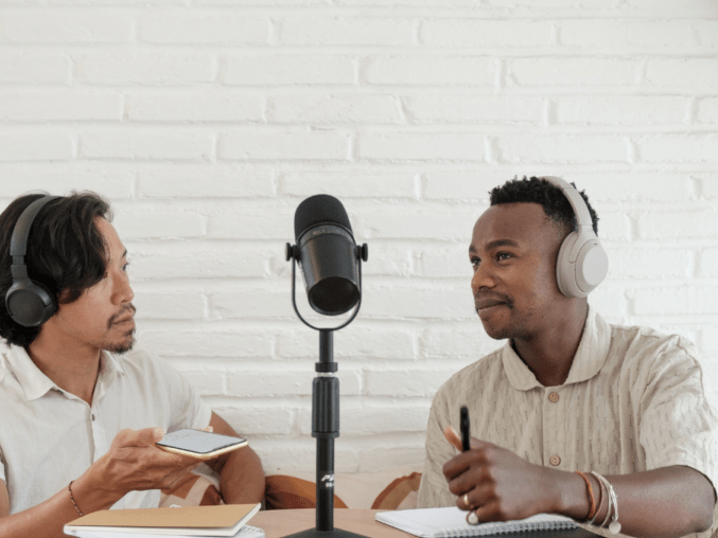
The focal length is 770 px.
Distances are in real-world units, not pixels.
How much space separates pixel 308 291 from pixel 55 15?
125cm

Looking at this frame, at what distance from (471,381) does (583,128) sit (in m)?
0.71

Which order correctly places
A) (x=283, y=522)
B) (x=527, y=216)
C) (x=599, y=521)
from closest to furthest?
1. (x=599, y=521)
2. (x=283, y=522)
3. (x=527, y=216)

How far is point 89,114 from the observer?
1.90m

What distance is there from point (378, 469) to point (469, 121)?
2.92 ft

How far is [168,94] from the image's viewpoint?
6.24 ft

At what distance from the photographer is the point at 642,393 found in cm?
145

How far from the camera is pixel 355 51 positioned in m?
1.91

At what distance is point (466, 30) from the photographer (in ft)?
6.25

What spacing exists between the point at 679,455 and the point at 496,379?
0.47m

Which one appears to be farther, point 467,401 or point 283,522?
point 467,401

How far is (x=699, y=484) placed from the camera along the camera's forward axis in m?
1.22

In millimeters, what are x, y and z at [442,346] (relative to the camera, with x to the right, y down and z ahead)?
(207, 192, 1903)

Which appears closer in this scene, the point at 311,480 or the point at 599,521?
the point at 599,521

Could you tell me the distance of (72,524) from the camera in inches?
45.4

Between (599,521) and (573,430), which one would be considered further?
(573,430)

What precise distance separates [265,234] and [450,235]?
0.45 m

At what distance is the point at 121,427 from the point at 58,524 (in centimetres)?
39

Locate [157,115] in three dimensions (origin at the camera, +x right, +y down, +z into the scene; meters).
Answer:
(-0.49, -0.37, 1.90)

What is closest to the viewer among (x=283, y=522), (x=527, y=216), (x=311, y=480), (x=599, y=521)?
(x=599, y=521)

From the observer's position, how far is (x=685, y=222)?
1900mm

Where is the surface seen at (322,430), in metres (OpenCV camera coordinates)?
(-0.05, 0.22, 1.07)

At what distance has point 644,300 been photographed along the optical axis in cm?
190
